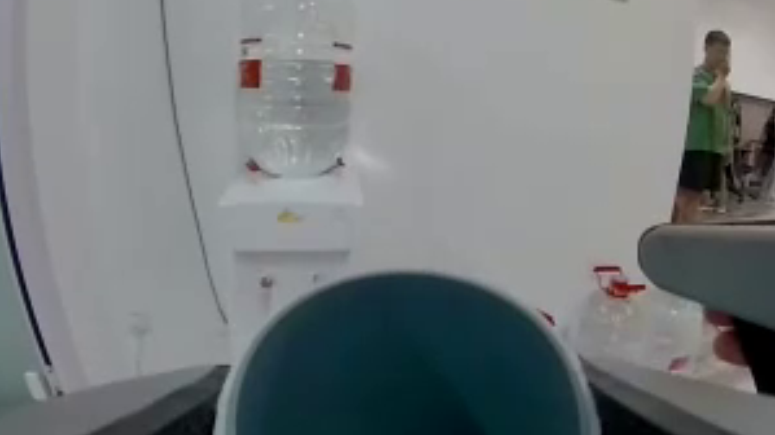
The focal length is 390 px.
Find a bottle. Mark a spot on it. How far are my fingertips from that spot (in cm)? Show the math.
Where the fingertips would meet: pixel (429, 345), depth ≈ 11.0 cm
Bottle: pixel (294, 11), depth ≈ 74.2 cm
Forward = object depth − fingertip depth = 74.2 − 11.0 = 63.2 cm
Right of the fingertips ≈ -22.5 cm
Down from the fingertips ≈ -36.6 cm
Distance = √(forward² + right² + down²) = √(63.2² + (-22.5)² + (-36.6)²) = 76.4 cm
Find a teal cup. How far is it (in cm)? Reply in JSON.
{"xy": [405, 425], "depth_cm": 10.3}
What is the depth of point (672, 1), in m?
1.19
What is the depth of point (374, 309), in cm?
9.6
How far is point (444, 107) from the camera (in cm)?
108.7
